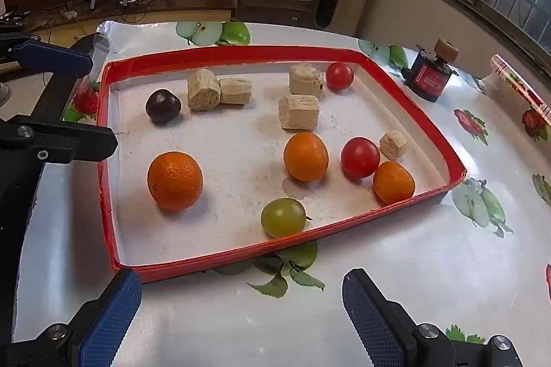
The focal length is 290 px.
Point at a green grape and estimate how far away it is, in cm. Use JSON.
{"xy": [284, 217], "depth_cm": 17.2}
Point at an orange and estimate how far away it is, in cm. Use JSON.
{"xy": [175, 181], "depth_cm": 16.7}
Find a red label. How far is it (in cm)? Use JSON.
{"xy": [429, 78], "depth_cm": 31.8}
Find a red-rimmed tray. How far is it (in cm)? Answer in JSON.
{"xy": [236, 145], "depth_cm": 23.1}
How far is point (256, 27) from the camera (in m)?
0.336
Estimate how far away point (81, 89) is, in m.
0.223
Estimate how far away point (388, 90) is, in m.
0.294
